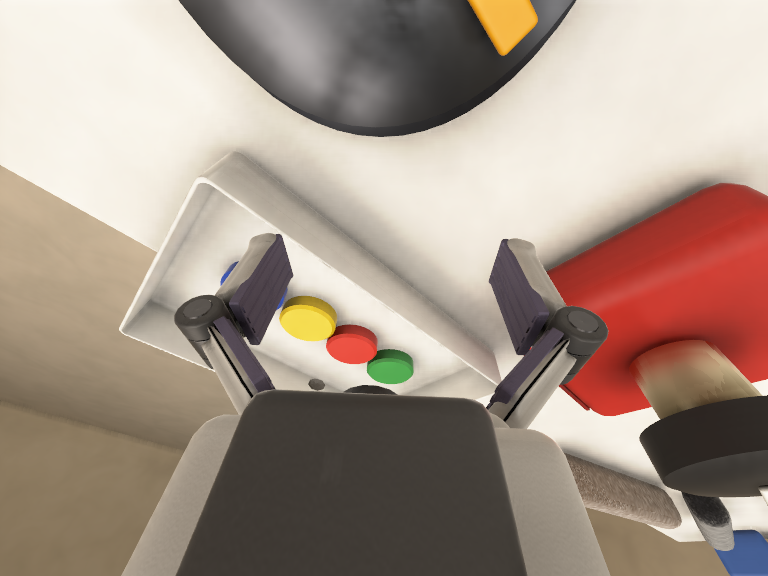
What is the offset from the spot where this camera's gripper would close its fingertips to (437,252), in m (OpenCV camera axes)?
(0.045, -0.017, 0.122)

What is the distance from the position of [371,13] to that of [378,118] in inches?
1.41

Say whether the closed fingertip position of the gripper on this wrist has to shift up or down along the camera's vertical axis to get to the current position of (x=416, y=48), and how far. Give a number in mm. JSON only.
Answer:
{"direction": "up", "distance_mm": 76}

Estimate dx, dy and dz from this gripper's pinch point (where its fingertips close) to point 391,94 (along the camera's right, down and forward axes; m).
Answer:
(0.000, -0.068, -0.013)

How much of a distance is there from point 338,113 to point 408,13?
0.149 feet

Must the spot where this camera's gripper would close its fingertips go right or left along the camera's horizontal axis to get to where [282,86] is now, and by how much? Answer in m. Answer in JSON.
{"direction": "left", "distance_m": 0.047}

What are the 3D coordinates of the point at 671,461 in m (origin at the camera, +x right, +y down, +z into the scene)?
(0.190, 0.115, 0.190)

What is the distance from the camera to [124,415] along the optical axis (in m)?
2.869

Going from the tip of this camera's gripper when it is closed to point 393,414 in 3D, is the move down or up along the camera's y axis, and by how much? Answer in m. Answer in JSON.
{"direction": "down", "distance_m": 0.030}

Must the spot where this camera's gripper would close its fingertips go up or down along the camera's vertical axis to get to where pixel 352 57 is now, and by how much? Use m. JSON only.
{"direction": "up", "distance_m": 0.075}

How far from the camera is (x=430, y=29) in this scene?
0.345 ft

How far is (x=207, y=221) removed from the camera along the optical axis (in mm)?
244

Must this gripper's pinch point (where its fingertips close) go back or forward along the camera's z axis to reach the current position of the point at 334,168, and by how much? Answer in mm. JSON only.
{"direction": "forward", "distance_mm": 76}

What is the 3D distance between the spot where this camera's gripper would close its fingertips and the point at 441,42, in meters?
0.084

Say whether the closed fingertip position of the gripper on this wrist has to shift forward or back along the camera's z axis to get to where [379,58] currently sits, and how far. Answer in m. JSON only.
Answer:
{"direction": "back", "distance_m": 0.024}

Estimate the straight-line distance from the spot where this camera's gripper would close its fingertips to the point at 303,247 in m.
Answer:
0.088

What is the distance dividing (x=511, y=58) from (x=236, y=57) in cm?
11.3

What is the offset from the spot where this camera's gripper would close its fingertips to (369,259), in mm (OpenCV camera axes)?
(-16, -11, 118)

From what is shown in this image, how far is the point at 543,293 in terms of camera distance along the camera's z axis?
99mm

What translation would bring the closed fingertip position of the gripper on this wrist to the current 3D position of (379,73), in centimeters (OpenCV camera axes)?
(-0.5, -7.2, -2.0)
